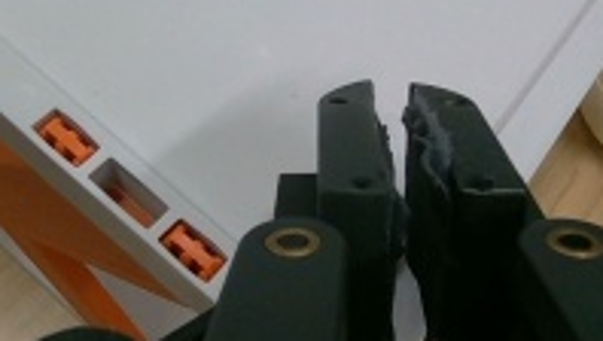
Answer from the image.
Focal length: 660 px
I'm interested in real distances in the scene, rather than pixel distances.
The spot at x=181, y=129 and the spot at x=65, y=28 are 2.4 cm apart.
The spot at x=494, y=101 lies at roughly 12.0 cm from the camera.
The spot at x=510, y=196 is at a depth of 7.5 cm.
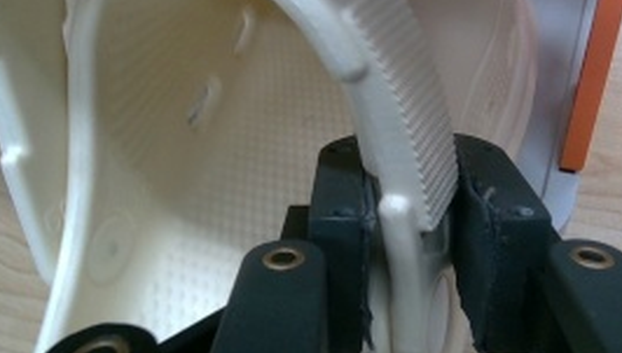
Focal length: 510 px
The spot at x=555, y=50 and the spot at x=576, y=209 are 6.1 cm apart.
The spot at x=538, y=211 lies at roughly 7.2 cm from the camera.
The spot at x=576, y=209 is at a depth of 16.0 cm.
